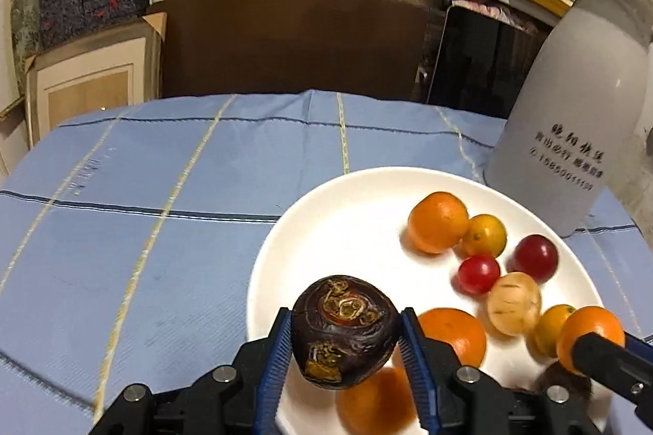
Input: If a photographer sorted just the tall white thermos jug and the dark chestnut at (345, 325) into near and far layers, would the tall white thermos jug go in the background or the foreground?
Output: the background
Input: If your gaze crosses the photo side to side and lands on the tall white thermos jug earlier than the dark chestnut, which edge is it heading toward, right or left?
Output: left
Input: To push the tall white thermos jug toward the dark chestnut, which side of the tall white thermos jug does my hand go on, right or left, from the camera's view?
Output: right
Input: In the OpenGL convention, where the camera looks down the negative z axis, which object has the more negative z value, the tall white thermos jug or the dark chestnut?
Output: the tall white thermos jug
